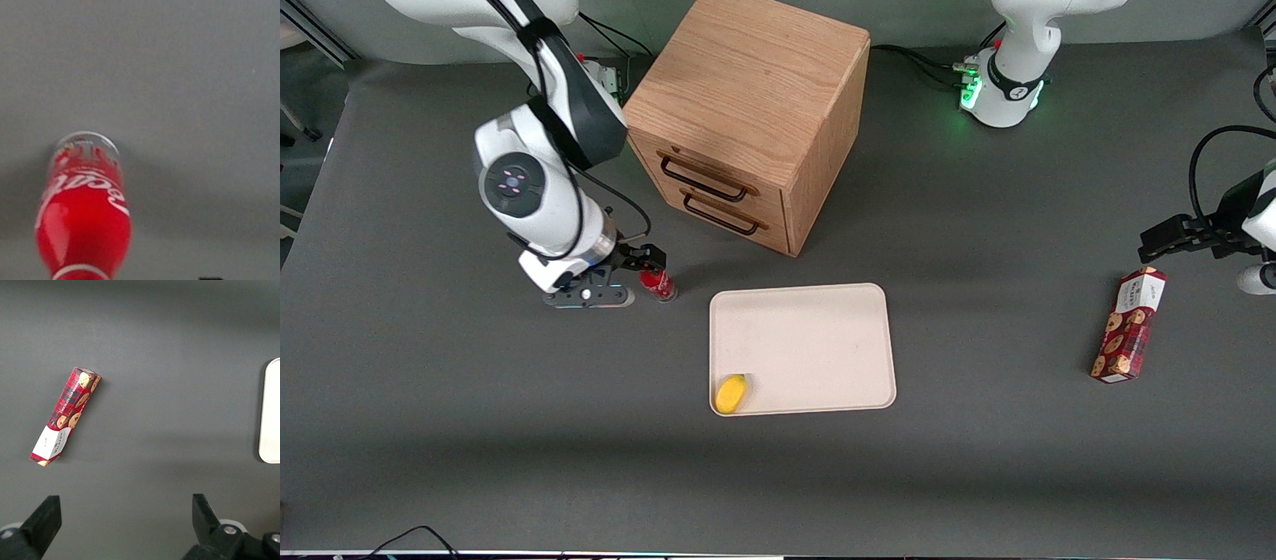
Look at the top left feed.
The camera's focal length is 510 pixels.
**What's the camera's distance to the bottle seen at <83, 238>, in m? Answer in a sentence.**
The distance from the camera to the bottle seen at <83, 238> is 0.236 m.

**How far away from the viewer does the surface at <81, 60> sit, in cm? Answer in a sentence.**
Looking through the camera, the surface at <81, 60> is about 35.0 cm away.

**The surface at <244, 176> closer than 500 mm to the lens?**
Yep.

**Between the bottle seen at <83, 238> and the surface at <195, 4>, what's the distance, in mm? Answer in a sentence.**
The distance from the bottle seen at <83, 238> to the surface at <195, 4> is 191 mm.

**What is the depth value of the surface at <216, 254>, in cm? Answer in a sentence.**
Measured from the camera, the surface at <216, 254> is 40.2 cm away.

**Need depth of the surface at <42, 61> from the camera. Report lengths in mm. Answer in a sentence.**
The surface at <42, 61> has a depth from the camera of 347 mm.

